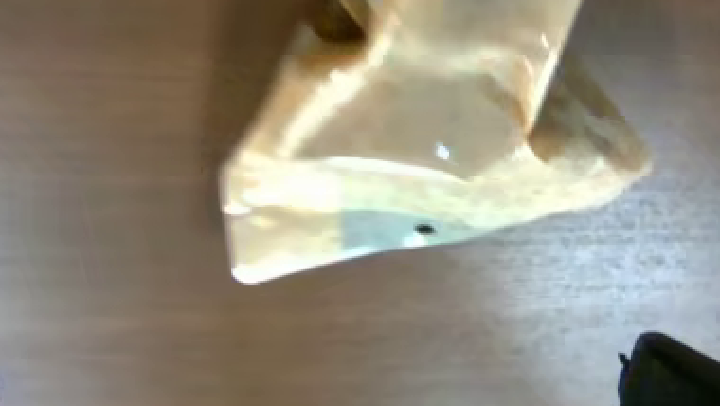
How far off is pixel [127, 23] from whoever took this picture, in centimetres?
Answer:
From the viewpoint of this photo, pixel [127, 23] is 19.7 centimetres away.
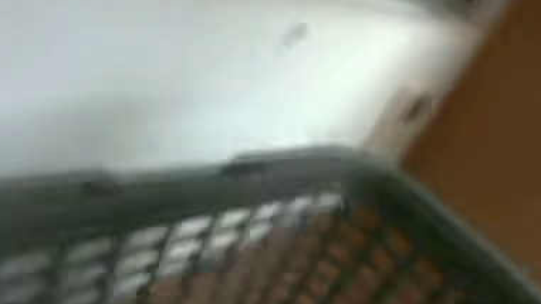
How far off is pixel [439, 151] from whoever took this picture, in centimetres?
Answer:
From the viewpoint of this photo, pixel [439, 151] is 97.1 centimetres away.
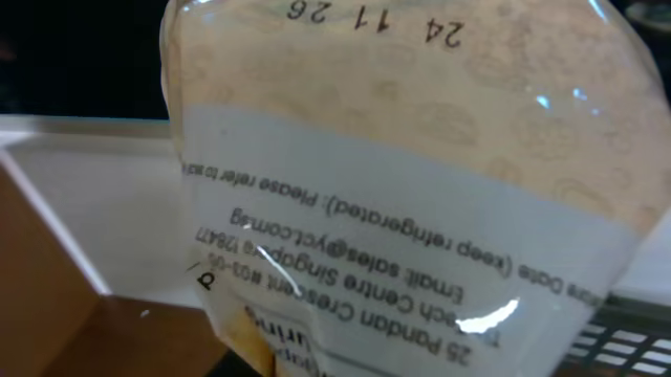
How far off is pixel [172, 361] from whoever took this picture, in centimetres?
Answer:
From the viewpoint of this photo, pixel [172, 361] is 60.0 centimetres away.
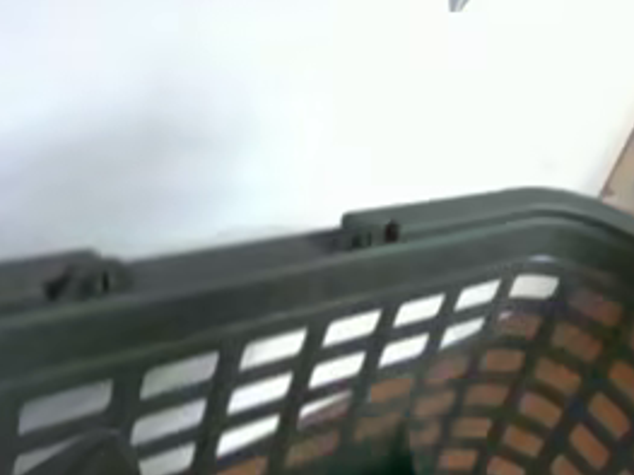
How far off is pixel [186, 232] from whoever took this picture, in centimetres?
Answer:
From the viewpoint of this photo, pixel [186, 232] is 40.0 centimetres away.
